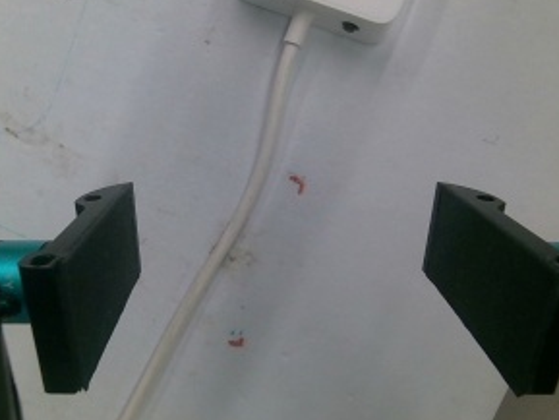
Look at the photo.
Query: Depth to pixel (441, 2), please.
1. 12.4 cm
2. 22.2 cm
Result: 2
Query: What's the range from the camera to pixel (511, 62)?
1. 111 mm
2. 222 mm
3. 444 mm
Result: 2
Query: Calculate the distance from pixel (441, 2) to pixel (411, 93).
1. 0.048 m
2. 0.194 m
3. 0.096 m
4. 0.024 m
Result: 1
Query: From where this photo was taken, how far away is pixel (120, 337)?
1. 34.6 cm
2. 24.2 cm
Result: 2
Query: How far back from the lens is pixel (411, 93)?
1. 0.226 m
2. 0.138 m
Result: 1
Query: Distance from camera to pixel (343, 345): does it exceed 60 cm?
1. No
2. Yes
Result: 1
